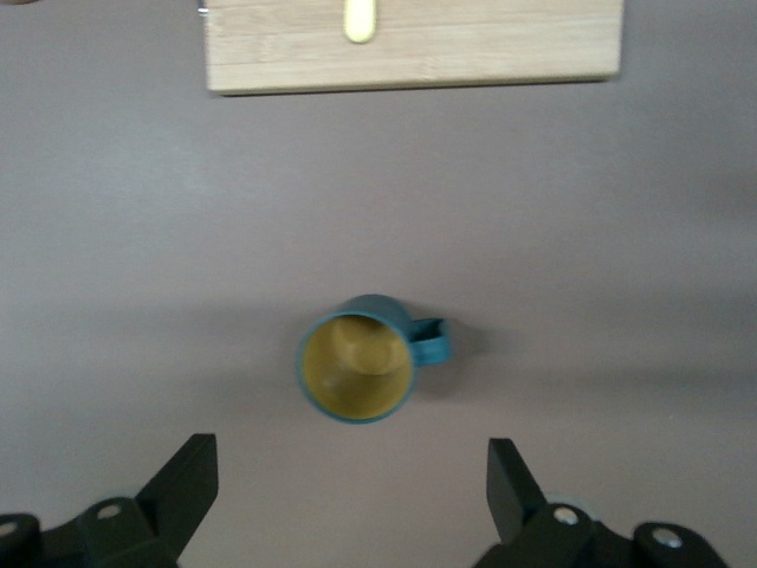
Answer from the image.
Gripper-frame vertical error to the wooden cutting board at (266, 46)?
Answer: up 24.2 cm
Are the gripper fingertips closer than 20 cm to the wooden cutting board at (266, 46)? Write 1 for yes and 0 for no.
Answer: 0
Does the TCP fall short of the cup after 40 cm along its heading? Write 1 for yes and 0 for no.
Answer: 0
